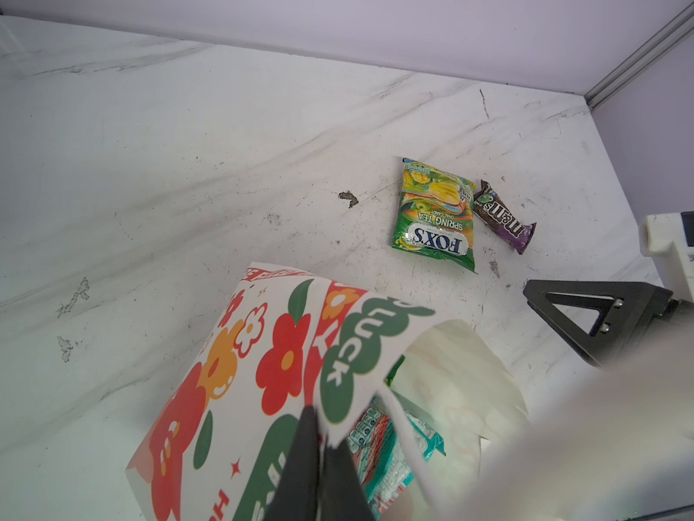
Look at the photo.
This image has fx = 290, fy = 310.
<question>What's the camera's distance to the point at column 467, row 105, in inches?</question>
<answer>~23.6 in.</answer>
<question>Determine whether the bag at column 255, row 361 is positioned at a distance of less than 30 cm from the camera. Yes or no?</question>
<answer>Yes.</answer>
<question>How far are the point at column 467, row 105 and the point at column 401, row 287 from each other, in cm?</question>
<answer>~39.4 cm.</answer>
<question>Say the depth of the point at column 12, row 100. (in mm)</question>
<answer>~362 mm.</answer>
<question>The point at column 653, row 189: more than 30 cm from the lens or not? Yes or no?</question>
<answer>Yes.</answer>
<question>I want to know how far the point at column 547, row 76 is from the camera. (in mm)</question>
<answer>~676 mm.</answer>
